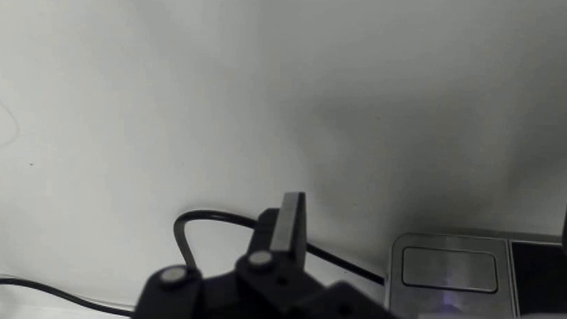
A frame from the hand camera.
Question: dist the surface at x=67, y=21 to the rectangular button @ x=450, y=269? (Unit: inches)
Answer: The distance is about 10.1 inches.

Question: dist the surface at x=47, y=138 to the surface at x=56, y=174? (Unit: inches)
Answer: The distance is about 1.8 inches.

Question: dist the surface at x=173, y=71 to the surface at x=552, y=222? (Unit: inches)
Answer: The distance is about 10.1 inches.

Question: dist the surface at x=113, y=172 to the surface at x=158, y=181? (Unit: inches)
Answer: The distance is about 1.2 inches.

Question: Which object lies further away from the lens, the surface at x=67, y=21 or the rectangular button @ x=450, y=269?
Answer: The rectangular button @ x=450, y=269, I'd say.

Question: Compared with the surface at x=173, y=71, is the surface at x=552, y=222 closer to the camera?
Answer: no

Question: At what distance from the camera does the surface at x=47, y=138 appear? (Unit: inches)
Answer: Approximately 13.0 inches.

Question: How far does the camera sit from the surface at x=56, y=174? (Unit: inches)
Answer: Maybe 14.4 inches.

